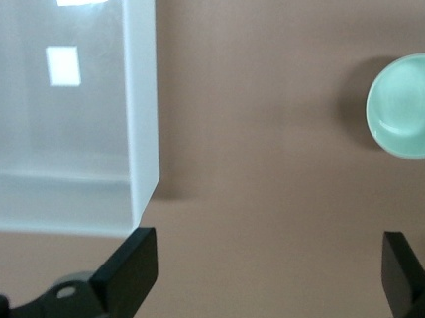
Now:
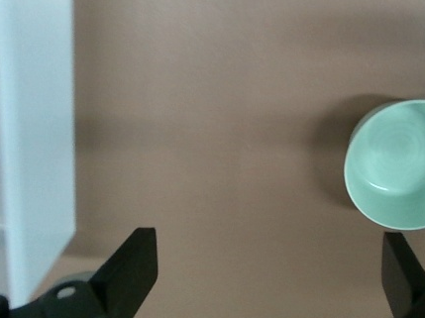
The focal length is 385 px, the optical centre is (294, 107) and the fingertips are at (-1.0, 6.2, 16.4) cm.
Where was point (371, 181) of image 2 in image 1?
[387, 124]
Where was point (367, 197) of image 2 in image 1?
[385, 135]
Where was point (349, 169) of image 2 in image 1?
[370, 115]
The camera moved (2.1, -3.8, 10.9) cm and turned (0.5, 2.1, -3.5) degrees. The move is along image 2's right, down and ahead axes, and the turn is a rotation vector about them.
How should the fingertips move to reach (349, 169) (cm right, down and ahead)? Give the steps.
Match in image 1: (370, 115)
Lens distortion: small
Corrected for the turn = (370, 115) rotated by (-0.5, -2.1, 3.5) degrees = (355, 122)
Shift in y = 122 - 169 = -47 px
Pixels from centre = 122 - 107 = 15 px
Depth = (focal length × move down - pixels from centre × move ahead) / shift = (385 × (-3.8) - 15 × 10.9) / (-47) = (-1463 - 163.5) / (-47) = -1626.5 / (-47) = 34.6 cm
Right of the camera = (x - centre x) × depth / focal length = (349 - 294) × 34.6 / 385 = 4.9 cm
Down from the camera = (y - centre y) × depth / focal length = (169 - 107) × 34.6 / 385 = 5.6 cm
From the fingertips = (right, down, depth) - fingertips = (4.9, 5.6, 34.6) - (-1.0, 6.2, 16.4) = (5.9, -0.6, 18.2) cm
Between the fingers? no
